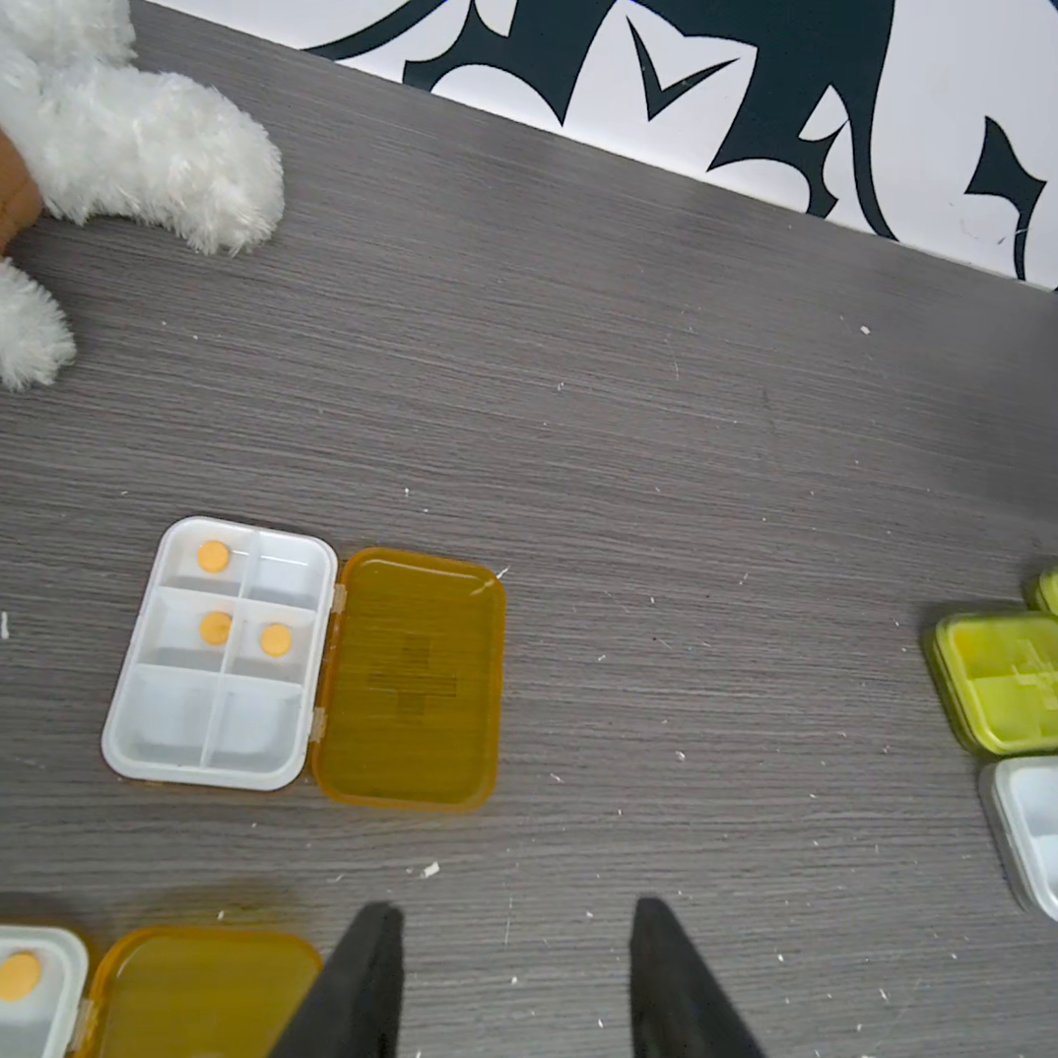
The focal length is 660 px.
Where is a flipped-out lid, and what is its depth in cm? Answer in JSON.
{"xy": [415, 650], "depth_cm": 28.0}
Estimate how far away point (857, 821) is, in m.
0.311
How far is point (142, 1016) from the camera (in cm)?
20.0
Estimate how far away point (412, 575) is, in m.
0.291
